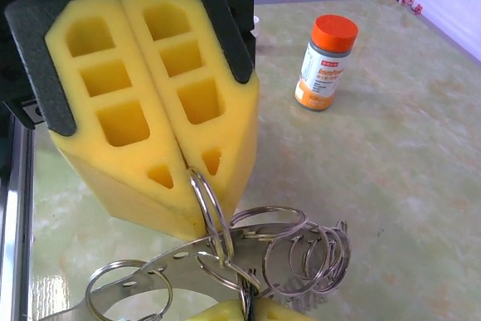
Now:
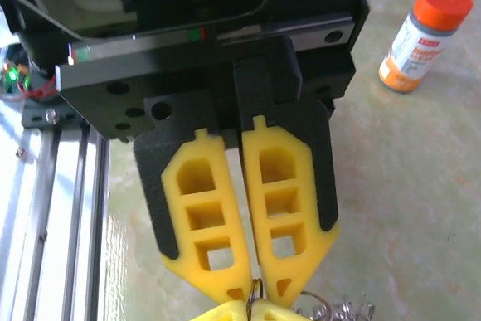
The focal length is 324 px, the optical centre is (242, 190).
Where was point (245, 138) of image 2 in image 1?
moved
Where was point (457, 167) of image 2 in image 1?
[376, 169]
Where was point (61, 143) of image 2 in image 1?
out of view
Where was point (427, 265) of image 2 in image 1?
[363, 261]
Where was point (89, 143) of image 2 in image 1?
[10, 191]
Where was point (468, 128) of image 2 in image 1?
[380, 135]
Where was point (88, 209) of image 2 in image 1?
[9, 262]
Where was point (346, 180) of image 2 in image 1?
[277, 194]
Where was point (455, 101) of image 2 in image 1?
[365, 113]
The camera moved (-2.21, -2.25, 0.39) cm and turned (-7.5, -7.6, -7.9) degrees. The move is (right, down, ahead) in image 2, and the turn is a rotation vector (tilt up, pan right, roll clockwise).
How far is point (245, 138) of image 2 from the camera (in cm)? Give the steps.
Same point in image 1: it moved, so can't triangulate
Estimated depth ~ 9.7 cm
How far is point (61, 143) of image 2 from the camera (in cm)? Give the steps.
Same point in image 1: out of view, so can't triangulate
Estimated depth ~ 34.5 cm
